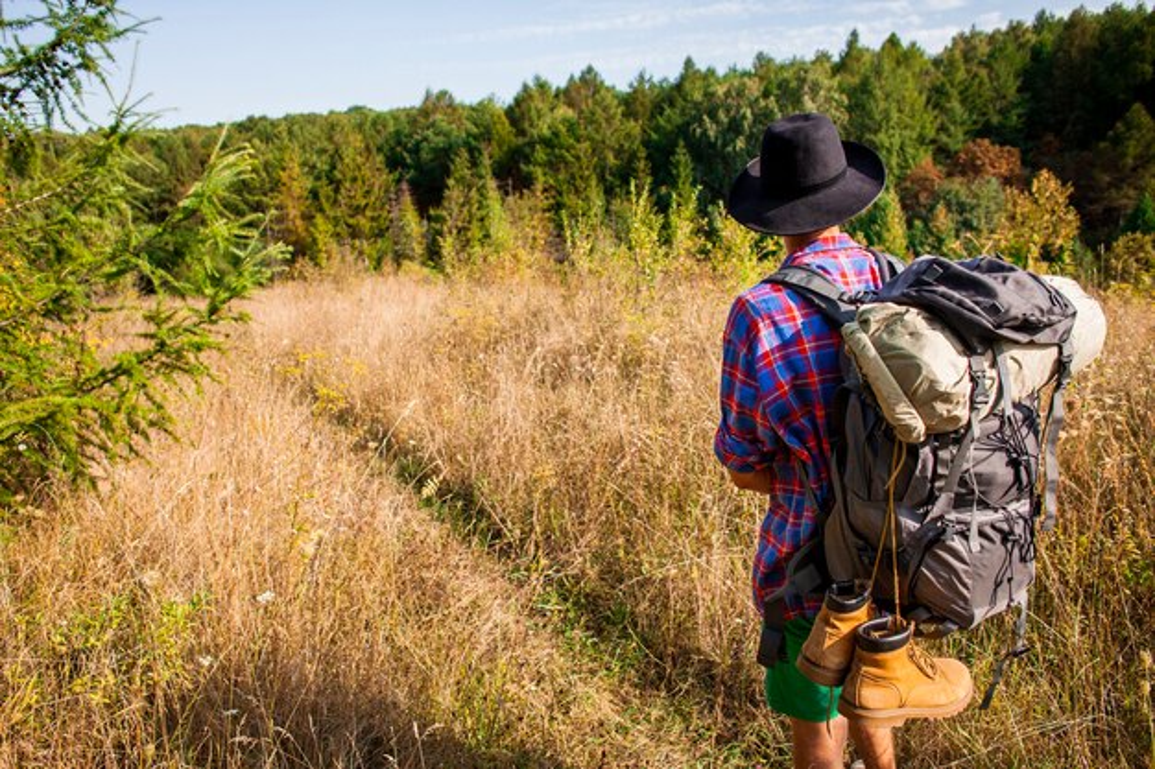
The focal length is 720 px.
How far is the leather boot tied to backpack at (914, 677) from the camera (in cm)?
144.5
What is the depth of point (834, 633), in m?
1.495
